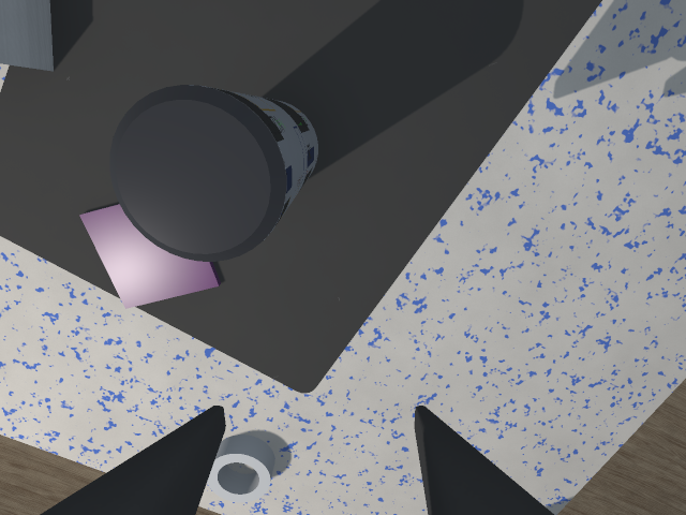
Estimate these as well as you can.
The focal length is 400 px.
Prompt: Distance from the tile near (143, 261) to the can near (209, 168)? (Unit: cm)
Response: 17.7

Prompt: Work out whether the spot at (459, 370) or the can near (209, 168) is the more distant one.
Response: spot at (459, 370)

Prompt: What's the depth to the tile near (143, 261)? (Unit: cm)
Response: 26.8

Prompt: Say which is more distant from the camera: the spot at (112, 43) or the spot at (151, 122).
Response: spot at (112, 43)

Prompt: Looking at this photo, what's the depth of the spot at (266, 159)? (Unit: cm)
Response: 11.7

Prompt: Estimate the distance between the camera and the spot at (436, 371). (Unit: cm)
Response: 29.8

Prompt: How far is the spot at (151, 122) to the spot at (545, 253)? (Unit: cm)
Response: 24.4

